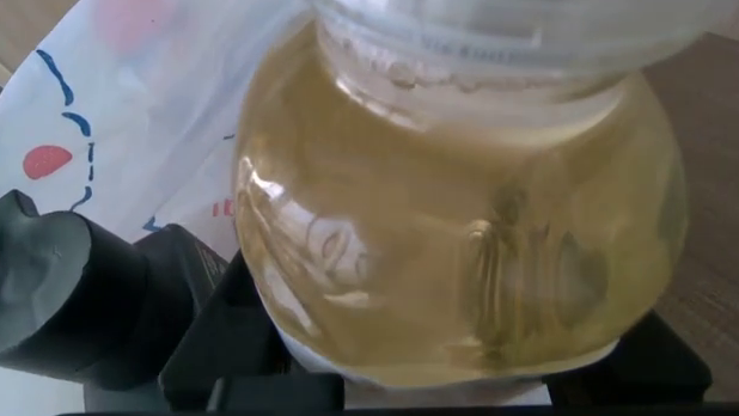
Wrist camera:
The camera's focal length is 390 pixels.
- How far apart are the spot at pixel (x=701, y=197) and the spot at pixel (x=731, y=287) in real space, point to point? Answer in cm. Return JSON.
- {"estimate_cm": 4.8}
- How far apart are the spot at pixel (x=732, y=277) and the spot at pixel (x=703, y=265) in real space, point to point? Answer in cm. Return JSON.
- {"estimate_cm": 1.0}
- How far apart are the spot at pixel (x=713, y=193) and the spot at pixel (x=731, y=167) in real space, point to point? Answer in cm. Return JSON.
- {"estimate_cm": 2.0}
